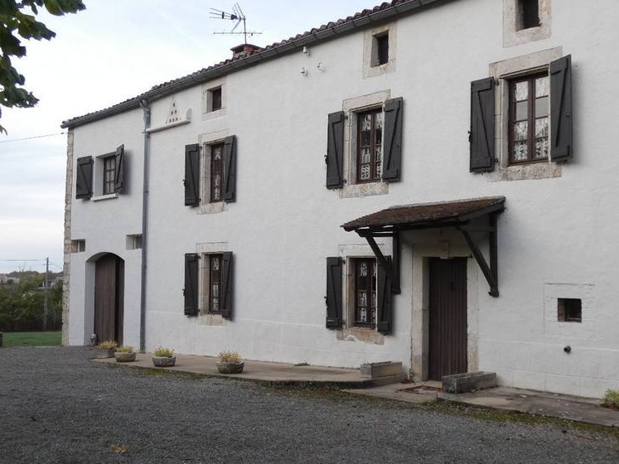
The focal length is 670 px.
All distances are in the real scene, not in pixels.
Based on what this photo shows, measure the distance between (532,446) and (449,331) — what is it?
12.8ft

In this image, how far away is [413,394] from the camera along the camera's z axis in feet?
29.1

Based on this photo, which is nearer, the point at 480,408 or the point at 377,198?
the point at 480,408

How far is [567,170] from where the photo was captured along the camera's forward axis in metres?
8.47

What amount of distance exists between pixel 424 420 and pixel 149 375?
5.61m

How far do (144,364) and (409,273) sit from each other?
18.2 ft

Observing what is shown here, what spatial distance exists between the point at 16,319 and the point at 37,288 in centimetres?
749

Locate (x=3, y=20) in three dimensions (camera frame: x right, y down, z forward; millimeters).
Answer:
(-1997, -1381, 4539)

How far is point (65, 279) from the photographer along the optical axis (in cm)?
1832

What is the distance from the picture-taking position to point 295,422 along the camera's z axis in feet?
23.0

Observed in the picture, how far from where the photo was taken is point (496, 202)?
29.4 ft

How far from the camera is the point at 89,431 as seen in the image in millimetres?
6485

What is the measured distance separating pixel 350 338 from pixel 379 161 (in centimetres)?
292

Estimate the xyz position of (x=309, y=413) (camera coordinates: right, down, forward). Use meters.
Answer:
(0.00, 2.06, 7.60)

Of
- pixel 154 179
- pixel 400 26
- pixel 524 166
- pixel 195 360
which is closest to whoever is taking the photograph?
pixel 524 166

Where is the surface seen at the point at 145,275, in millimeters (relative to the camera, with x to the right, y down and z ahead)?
(-3794, 1014, 15732)

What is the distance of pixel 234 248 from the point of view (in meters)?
13.4

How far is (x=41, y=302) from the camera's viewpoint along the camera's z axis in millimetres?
44233

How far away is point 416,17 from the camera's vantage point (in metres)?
10.5

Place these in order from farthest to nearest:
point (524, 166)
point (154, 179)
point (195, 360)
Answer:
point (154, 179) > point (195, 360) > point (524, 166)

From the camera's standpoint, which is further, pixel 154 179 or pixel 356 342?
pixel 154 179

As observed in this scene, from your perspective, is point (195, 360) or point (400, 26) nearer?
point (400, 26)

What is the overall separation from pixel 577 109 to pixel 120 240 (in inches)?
448
